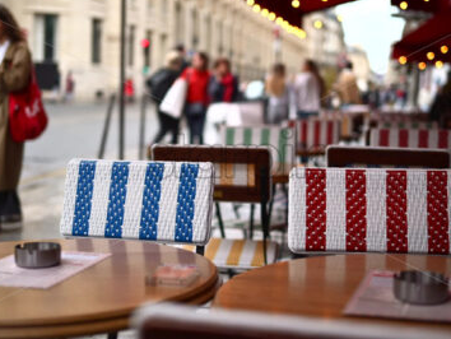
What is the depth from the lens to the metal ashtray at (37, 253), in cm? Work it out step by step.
Edges: (14, 255), (61, 255)
True size across the line of sight ≈ 13.9 cm
Size in pixels = 61 − 14 = 47 px
Focal length ≈ 760 px
Depth = focal length × true size ÷ size in pixels = 760 × 13.9 ÷ 47 = 224.8 cm
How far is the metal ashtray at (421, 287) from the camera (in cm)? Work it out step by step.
Edges: (392, 287), (449, 287)
True size across the line of sight ≈ 14.6 cm
Size in pixels = 449 − 392 = 57 px
Depth = focal length × true size ÷ size in pixels = 760 × 14.6 ÷ 57 = 194.7 cm
